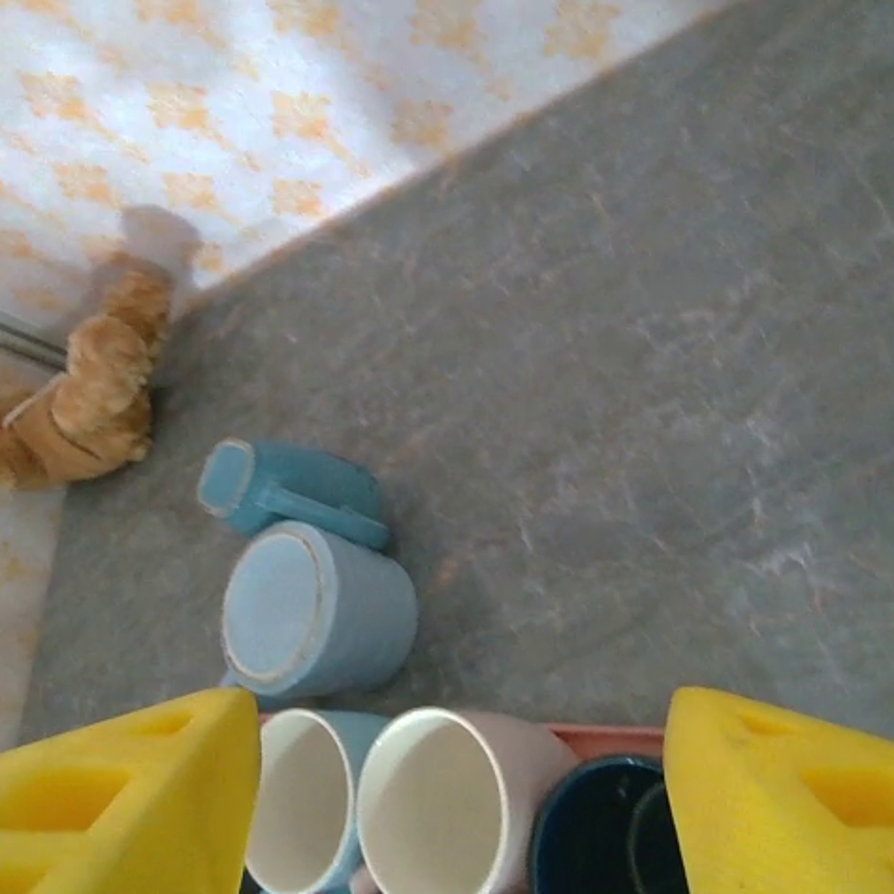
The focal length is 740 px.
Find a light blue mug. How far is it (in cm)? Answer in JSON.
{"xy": [322, 616], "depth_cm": 41.1}
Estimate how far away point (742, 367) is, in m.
0.40
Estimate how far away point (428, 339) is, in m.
0.56
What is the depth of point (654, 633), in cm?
38.2
